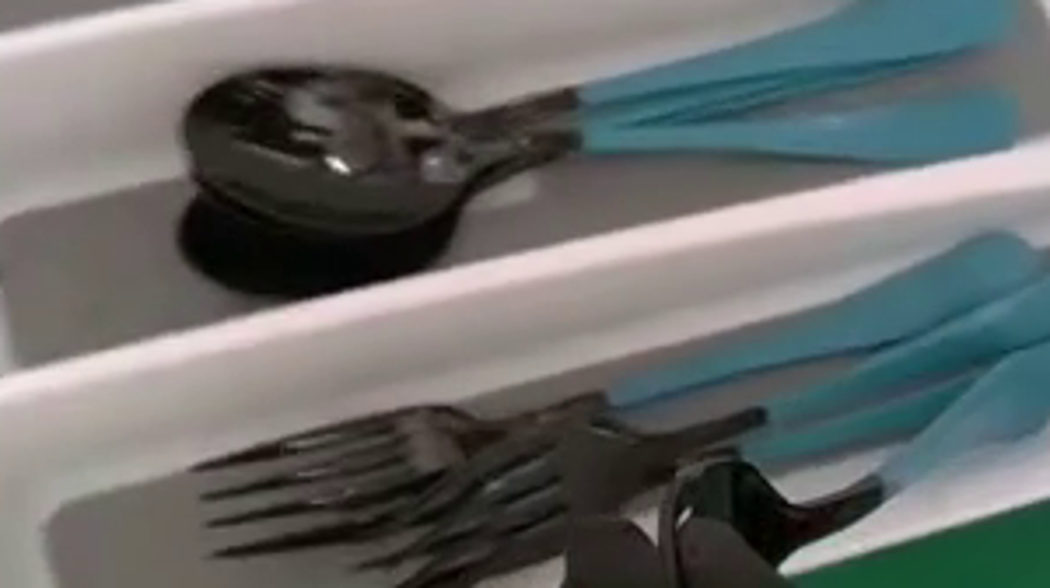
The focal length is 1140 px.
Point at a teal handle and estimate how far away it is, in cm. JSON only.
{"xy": [988, 264], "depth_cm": 24.0}
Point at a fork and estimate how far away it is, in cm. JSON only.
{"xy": [372, 456], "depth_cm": 21.9}
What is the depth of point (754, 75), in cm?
24.4
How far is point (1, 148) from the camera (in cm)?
21.8
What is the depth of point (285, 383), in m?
0.21
